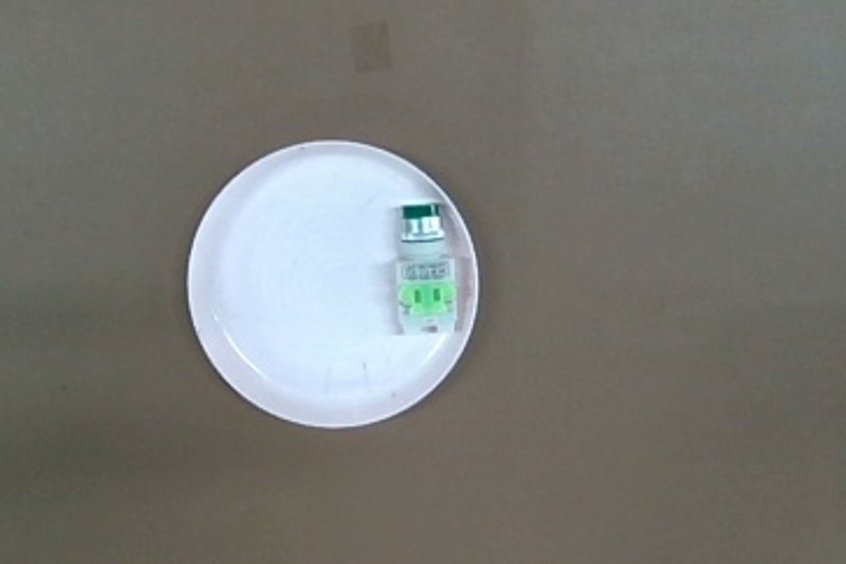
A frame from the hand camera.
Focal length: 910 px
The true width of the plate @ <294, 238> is 18.5 centimetres.
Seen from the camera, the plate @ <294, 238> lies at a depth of 58.5 centimetres.
